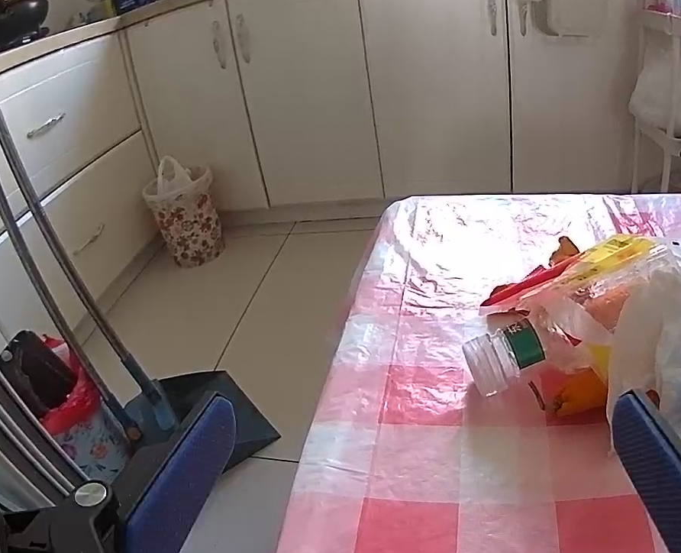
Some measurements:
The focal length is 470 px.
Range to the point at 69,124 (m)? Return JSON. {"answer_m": 1.065}
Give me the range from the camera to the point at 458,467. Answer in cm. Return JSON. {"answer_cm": 26.1}
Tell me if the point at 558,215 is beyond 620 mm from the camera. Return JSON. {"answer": false}
